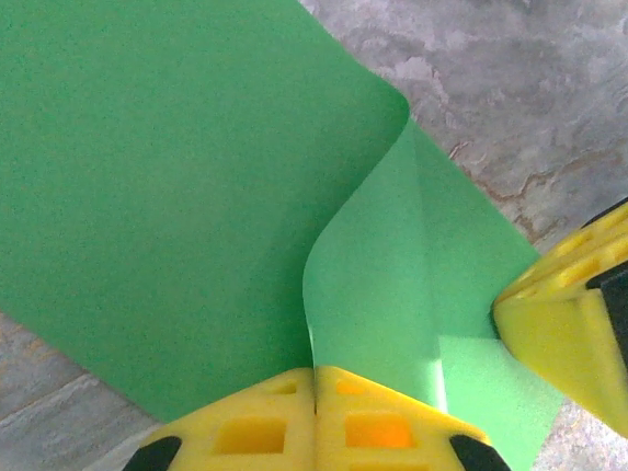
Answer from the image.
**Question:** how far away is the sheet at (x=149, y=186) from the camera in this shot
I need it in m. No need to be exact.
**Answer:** ~0.09 m.

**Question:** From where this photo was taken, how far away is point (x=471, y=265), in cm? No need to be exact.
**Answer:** ~12 cm.

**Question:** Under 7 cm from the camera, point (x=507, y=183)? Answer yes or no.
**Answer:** No.

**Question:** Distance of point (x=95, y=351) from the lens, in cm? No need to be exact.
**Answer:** ~9 cm.

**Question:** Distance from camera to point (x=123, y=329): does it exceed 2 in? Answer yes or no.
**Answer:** Yes.

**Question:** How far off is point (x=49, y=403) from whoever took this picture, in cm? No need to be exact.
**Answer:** ~8 cm.

